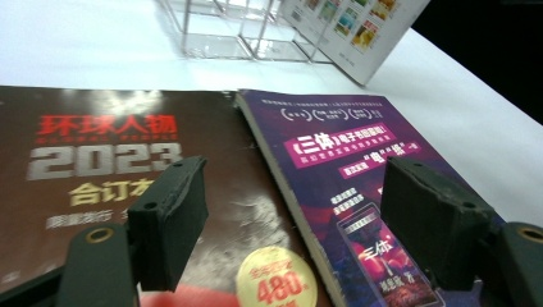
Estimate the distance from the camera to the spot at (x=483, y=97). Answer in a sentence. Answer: The distance from the camera to the spot at (x=483, y=97) is 47.6 cm.
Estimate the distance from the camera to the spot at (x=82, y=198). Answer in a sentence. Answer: The distance from the camera to the spot at (x=82, y=198) is 14.5 cm.
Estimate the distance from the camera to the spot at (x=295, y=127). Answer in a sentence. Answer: The distance from the camera to the spot at (x=295, y=127) is 22.3 cm.
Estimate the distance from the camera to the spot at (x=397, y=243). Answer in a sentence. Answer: The distance from the camera to the spot at (x=397, y=243) is 17.9 cm.
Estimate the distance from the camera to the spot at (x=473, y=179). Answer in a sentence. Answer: The distance from the camera to the spot at (x=473, y=179) is 28.7 cm.
